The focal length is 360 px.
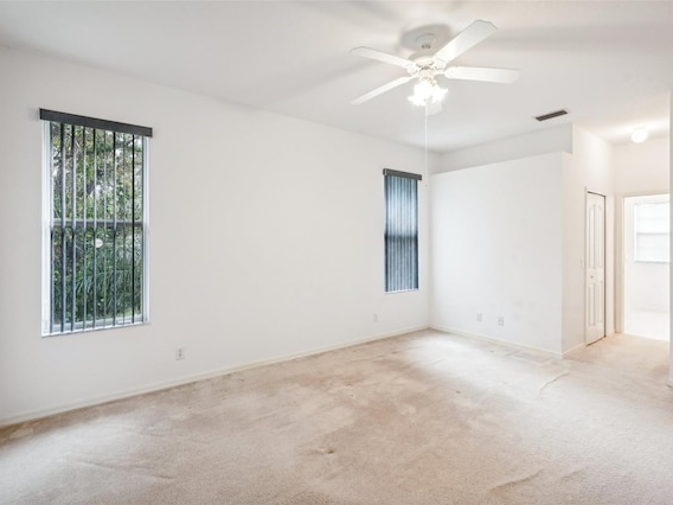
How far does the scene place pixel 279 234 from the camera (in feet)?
13.9

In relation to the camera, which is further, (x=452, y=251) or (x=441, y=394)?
(x=452, y=251)

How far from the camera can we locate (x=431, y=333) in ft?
17.8

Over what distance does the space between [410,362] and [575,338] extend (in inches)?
87.2

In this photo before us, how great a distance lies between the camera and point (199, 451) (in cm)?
239

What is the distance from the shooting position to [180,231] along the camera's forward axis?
3.55 metres

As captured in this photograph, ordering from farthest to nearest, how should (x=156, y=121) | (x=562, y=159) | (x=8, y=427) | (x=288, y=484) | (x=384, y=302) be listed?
(x=384, y=302) → (x=562, y=159) → (x=156, y=121) → (x=8, y=427) → (x=288, y=484)

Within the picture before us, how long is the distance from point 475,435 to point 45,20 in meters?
4.11

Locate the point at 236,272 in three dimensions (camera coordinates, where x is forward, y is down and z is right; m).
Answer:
(3.91, 0.21, -1.08)

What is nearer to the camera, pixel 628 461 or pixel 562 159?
pixel 628 461

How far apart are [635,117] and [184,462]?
5649 millimetres

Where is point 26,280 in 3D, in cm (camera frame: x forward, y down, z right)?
(285, 22, -241)

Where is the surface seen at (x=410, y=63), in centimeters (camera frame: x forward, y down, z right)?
(253, -133, 53)

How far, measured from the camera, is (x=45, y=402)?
114 inches

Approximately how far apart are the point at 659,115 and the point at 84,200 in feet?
19.8

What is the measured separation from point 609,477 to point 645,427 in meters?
0.89

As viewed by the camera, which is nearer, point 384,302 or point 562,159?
point 562,159

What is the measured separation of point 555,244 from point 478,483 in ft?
10.7

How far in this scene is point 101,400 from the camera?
3.12m

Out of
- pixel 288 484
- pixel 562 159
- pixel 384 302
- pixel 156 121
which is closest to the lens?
pixel 288 484

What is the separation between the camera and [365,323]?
5.04 m

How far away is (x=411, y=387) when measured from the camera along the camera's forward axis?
3418mm

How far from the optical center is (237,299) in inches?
154
